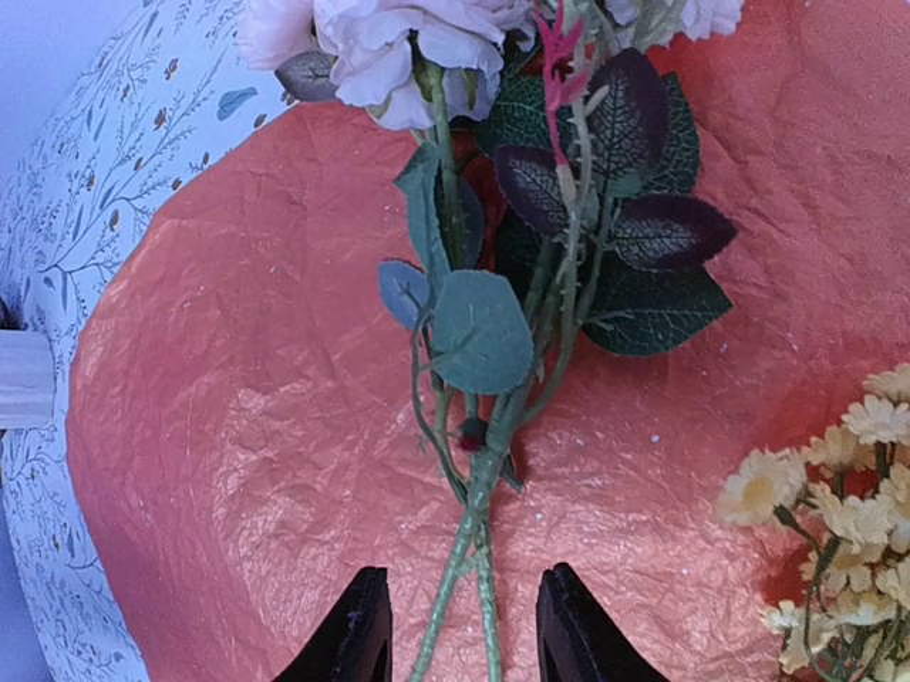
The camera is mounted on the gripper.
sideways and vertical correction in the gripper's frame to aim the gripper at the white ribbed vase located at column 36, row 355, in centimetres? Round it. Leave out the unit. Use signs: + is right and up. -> (-34, -5)
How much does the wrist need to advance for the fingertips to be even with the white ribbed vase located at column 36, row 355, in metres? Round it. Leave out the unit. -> 0.19
